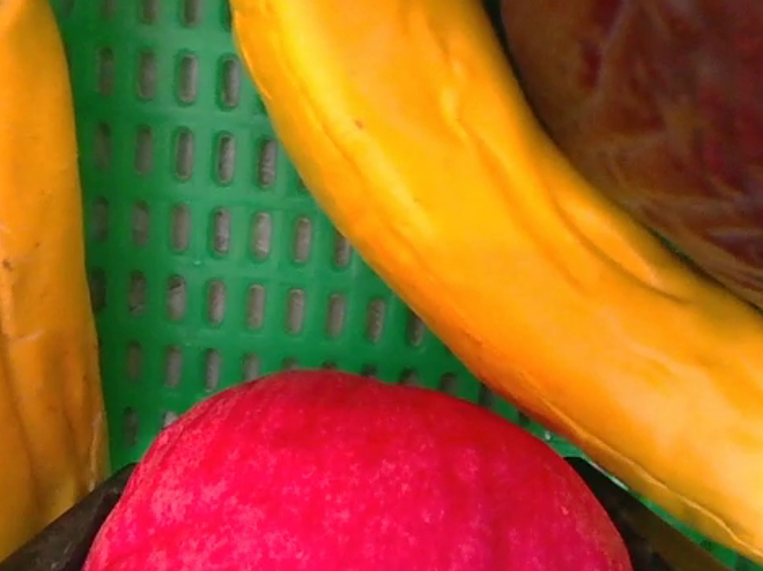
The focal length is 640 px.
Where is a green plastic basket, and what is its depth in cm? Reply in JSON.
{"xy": [205, 262], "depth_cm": 10.9}
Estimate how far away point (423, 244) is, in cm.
7.3
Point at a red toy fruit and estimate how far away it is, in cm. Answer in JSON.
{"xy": [360, 523], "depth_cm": 6.0}
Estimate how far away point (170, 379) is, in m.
0.113
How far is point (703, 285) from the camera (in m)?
0.074
